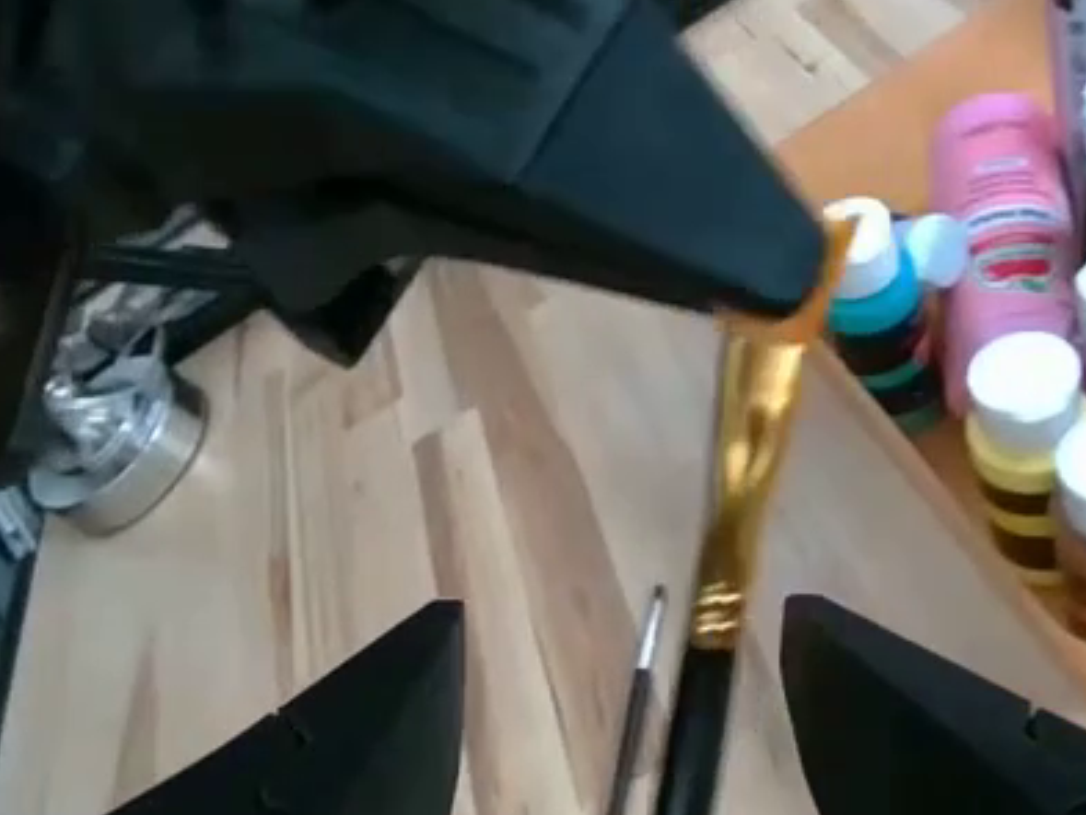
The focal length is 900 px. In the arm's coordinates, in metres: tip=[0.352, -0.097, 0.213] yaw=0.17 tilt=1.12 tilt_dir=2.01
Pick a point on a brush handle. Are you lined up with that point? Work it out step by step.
Brush handle: pixel (706, 681)
Spot straight below the gripper: (678, 664)
Error right in the image: about 0.003 m
Error up in the image: about -0.002 m
Image right, in the arm's axes = (cos(yaw), sin(yaw)) = (cos(0.17), sin(0.17)) = (0.986, 0.169)
Image up, in the arm's axes = (-sin(yaw), cos(yaw)) = (-0.169, 0.986)
Move = error right * image right + error up * image up = 0.003 * (0.986, 0.169) + (-0.002) * (-0.169, 0.986) = (0.003, -0.001) m
Target = tip + move = (0.352, -0.097) + (0.003, -0.001) = (0.355, -0.098) m
Length of the move = sqrt(0.003^2 + (-0.001)^2) = 0.003 m
Lined up (within 0.02 m)? 0.003 < 0.02, so yes
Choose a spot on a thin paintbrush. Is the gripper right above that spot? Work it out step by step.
Thin paintbrush: pixel (761, 352)
Spot straight below the gripper: (678, 664)
Error right in the image: about 0.023 m
Error up in the image: about 0.027 m
Image right, in the arm's axes = (cos(yaw), sin(yaw)) = (cos(0.17), sin(0.17)) = (0.986, 0.169)
Image up, in the arm's axes = (-sin(yaw), cos(yaw)) = (-0.169, 0.986)
Move = error right * image right + error up * image up = 0.023 * (0.986, 0.169) + 0.027 * (-0.169, 0.986) = (0.018, 0.031) m
Target = tip + move = (0.352, -0.097) + (0.018, 0.031) = (0.370, -0.066) m
Length of the move = sqrt(0.018^2 + 0.031^2) = 0.036 m
Lined up (within 0.02 m)? 0.036 >= 0.02, so no
